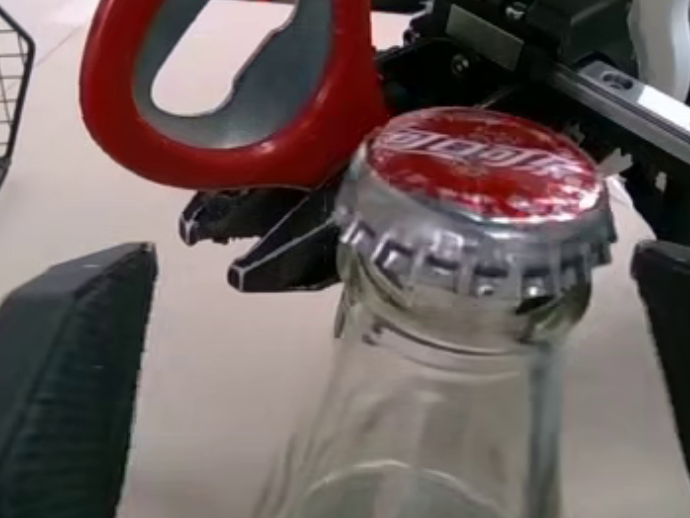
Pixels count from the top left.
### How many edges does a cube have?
12 edges

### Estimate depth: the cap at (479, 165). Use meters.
The cap at (479, 165) sits about 0.108 meters away.

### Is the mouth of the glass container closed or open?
Closed

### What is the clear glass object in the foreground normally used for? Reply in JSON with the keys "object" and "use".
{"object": "glass bottle", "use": "holding drinks"}

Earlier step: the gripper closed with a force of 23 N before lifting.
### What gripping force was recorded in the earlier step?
23 N

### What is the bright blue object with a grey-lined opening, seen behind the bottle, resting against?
That object is red, not blue.

